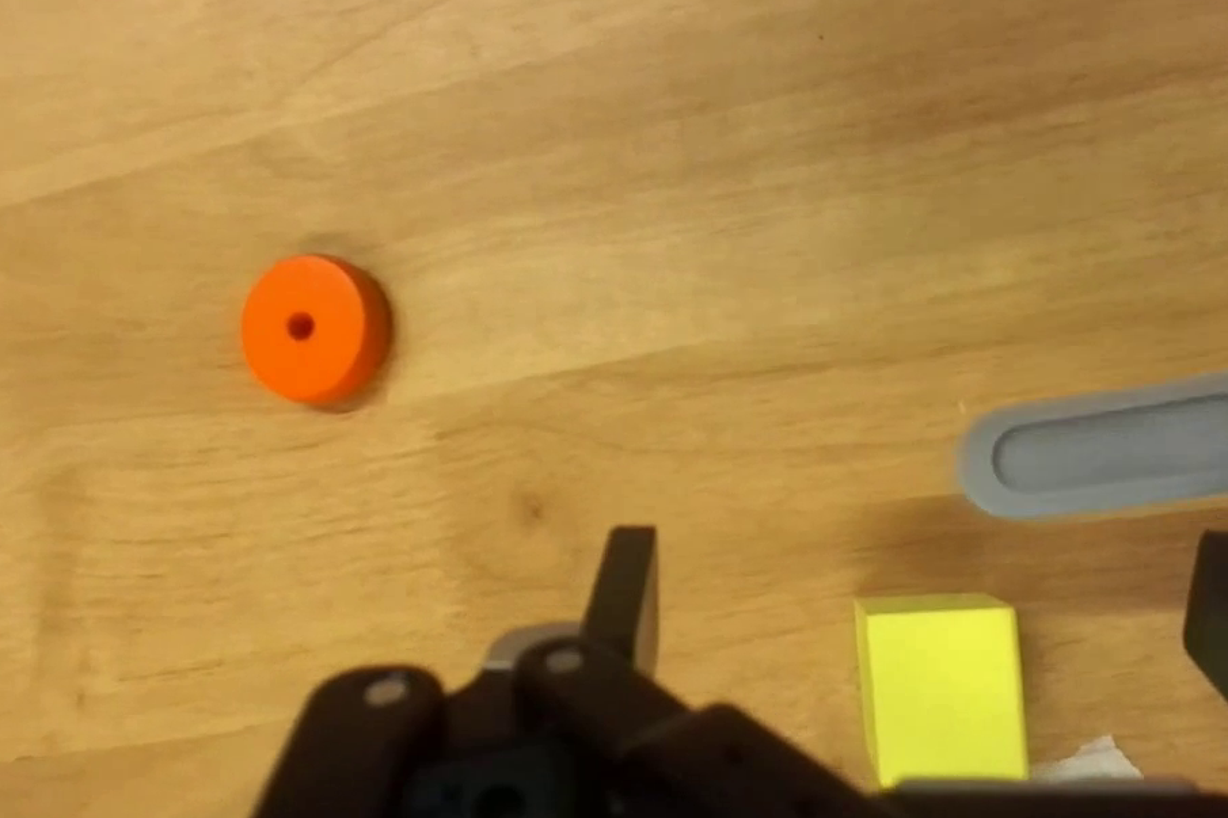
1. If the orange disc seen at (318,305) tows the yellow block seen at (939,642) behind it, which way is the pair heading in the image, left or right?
left
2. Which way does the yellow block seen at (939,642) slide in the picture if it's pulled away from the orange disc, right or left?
right
